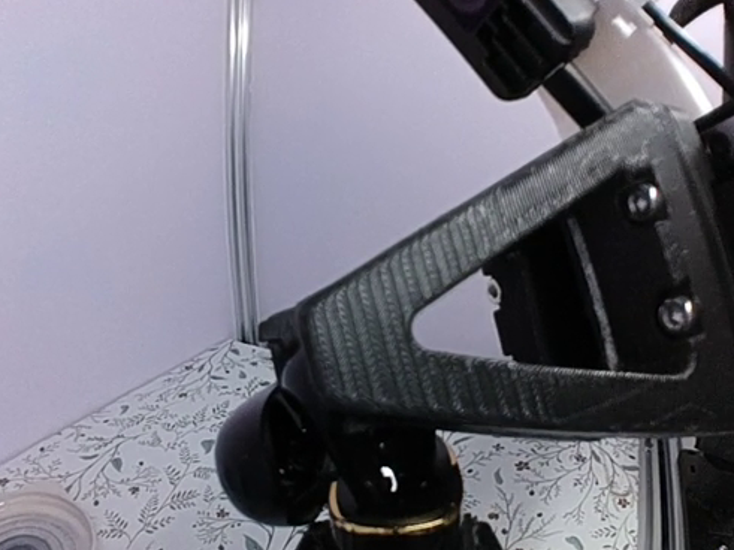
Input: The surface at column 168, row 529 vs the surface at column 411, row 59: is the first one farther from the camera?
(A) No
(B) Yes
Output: (A)
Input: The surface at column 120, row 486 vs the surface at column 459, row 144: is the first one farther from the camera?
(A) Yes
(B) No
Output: (B)
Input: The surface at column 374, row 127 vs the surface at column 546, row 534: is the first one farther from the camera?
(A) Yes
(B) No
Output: (A)
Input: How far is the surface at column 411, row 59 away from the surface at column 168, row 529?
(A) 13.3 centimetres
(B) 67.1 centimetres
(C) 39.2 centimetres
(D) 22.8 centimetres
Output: (B)
